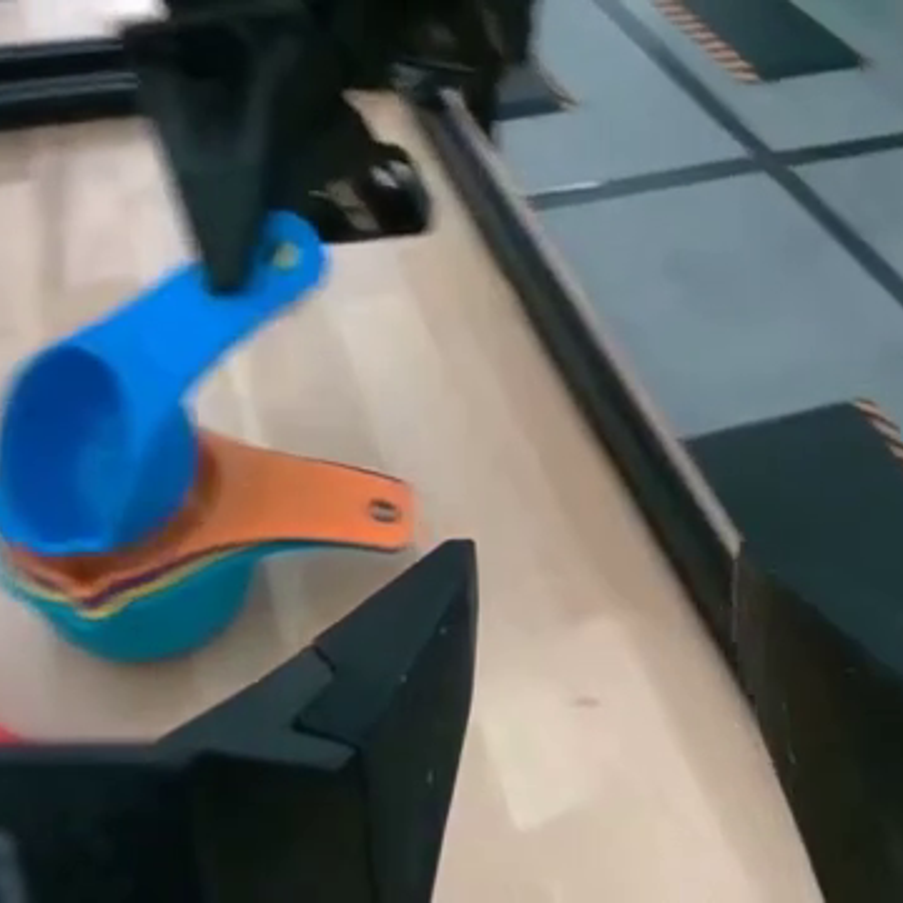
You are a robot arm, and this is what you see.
The blue measuring cup @ <89, 447> lies to the gripper's left.
The lateral offset of the handle @ <269, 264> from the gripper fingertips is 3.5 in to the left.
The axial distance from the jaws to the blue measuring cup @ <89, 447> is 5.7 in.
The estimated depth of the handle @ <269, 264> from the camera is 9.2 in.
